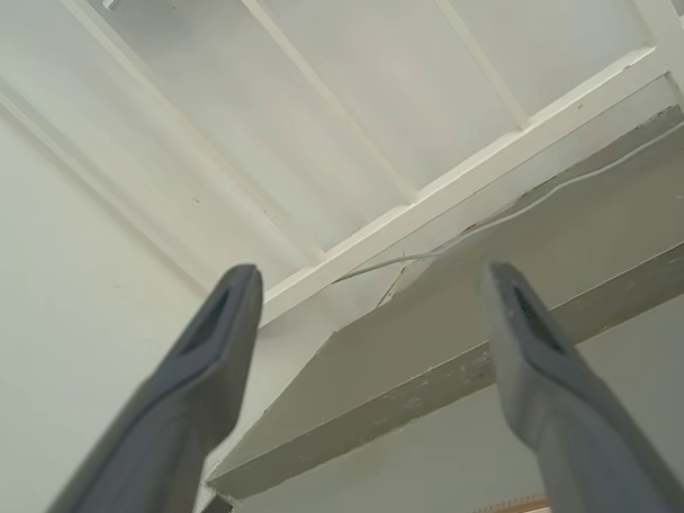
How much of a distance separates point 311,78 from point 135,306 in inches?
19.64

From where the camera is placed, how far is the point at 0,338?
85.9cm

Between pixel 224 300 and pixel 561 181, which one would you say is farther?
pixel 561 181

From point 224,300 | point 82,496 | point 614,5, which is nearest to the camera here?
point 82,496

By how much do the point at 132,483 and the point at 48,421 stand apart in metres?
0.972

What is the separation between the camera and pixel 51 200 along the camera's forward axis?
88.3 centimetres

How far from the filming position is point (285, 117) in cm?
103.7

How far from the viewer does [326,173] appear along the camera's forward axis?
3.578ft

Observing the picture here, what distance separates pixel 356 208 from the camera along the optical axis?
1122 mm

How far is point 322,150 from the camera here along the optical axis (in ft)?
3.489

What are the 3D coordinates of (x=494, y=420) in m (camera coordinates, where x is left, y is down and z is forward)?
(-0.209, 0.225, 0.758)

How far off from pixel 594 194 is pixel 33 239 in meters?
0.888

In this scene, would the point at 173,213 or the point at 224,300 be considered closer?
the point at 224,300

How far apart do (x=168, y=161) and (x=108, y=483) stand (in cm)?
96.3

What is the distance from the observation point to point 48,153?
2.879 ft

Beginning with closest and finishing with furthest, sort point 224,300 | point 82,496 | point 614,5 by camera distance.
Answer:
point 82,496 < point 224,300 < point 614,5

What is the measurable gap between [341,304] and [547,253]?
449 mm

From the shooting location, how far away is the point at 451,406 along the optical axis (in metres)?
0.837

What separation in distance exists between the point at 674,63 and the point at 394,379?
0.584 m

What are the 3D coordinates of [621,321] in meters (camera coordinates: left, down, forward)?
(-0.370, 0.087, 0.724)

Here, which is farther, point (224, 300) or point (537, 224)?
point (537, 224)

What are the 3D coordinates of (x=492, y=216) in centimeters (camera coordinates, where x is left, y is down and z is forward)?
(-28.1, -7.3, 102.6)

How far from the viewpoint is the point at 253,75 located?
1003 millimetres
